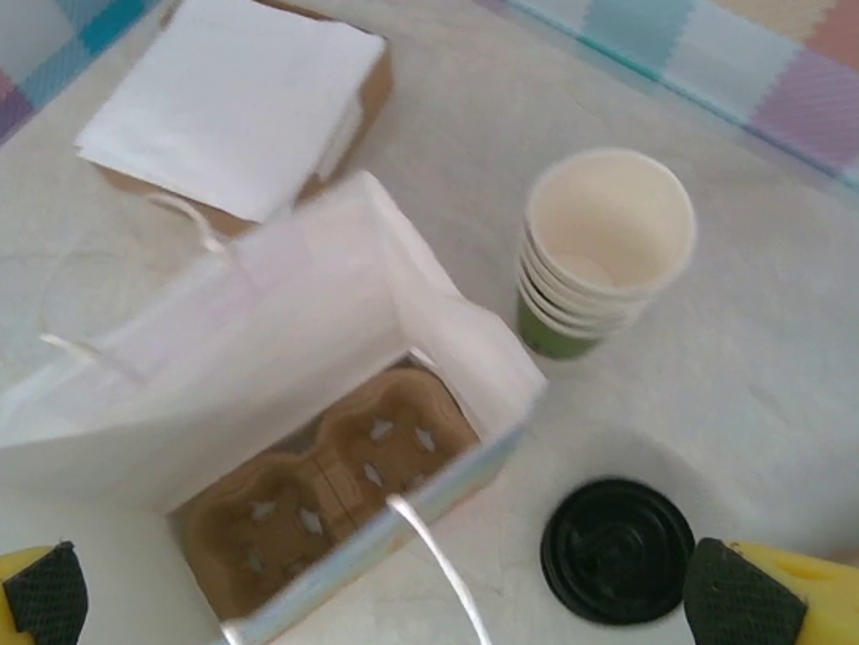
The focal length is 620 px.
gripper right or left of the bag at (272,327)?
right

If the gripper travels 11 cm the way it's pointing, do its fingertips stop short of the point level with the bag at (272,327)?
yep

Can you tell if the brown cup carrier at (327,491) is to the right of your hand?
nope

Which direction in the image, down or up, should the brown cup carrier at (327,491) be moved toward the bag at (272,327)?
up

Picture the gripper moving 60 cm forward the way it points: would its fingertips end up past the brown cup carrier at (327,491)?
yep

